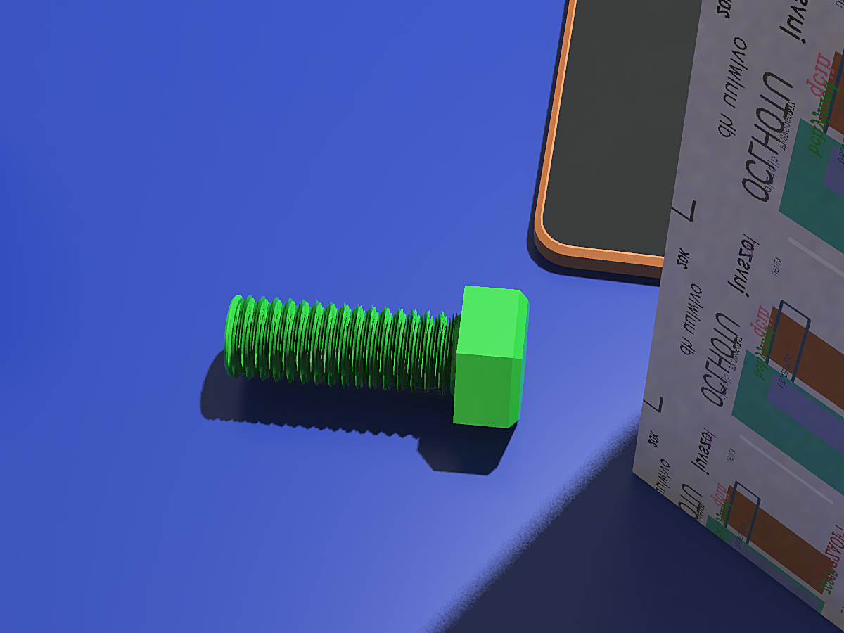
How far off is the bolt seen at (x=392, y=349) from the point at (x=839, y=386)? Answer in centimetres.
11.6 centimetres
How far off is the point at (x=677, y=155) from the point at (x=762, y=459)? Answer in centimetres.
11.2 centimetres
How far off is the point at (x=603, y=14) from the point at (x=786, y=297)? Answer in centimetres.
17.8 centimetres
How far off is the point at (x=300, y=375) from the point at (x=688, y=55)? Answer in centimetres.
14.0 centimetres
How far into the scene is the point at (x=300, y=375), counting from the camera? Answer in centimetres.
42.1 centimetres
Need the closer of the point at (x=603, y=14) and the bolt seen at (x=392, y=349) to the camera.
the bolt seen at (x=392, y=349)
